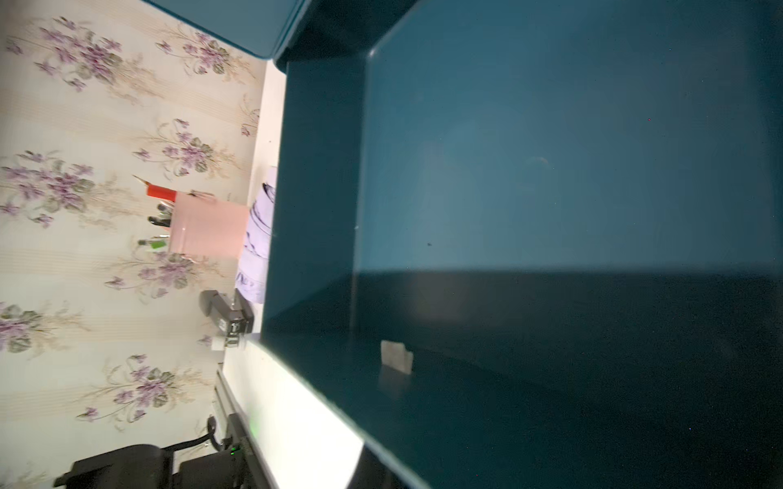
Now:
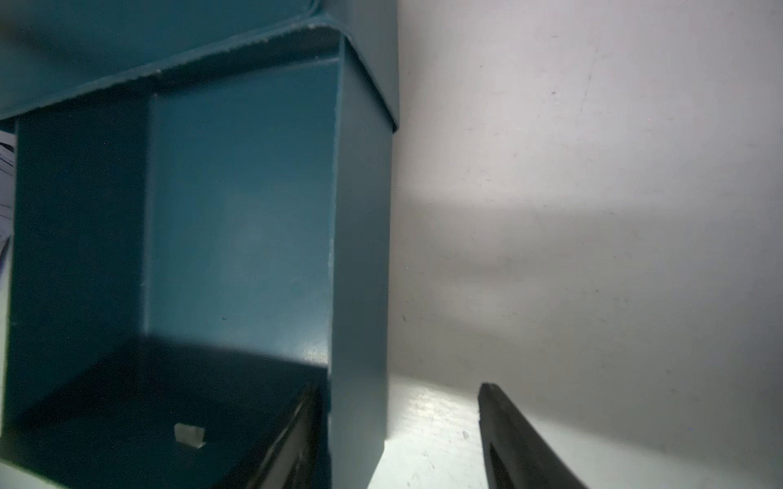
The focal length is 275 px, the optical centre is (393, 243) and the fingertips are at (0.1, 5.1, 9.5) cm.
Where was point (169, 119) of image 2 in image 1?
[379, 74]
